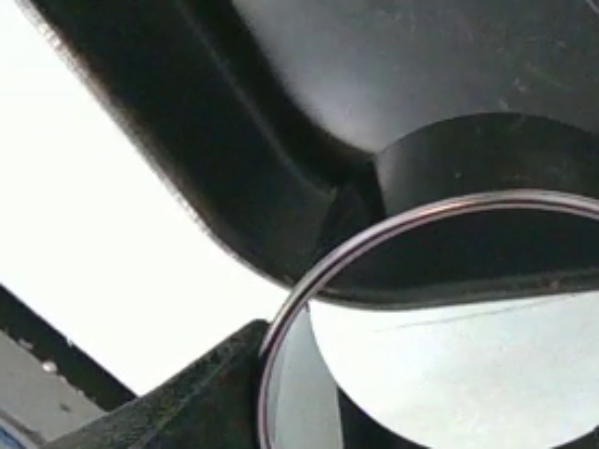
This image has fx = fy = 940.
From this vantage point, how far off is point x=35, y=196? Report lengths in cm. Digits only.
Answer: 28.9
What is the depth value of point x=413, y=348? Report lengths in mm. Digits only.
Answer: 272
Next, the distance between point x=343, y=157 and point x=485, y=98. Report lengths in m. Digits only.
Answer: 0.044
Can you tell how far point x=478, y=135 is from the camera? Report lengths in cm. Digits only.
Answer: 13.7
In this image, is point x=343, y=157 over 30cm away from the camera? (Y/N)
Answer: N
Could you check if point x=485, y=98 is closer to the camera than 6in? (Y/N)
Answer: N
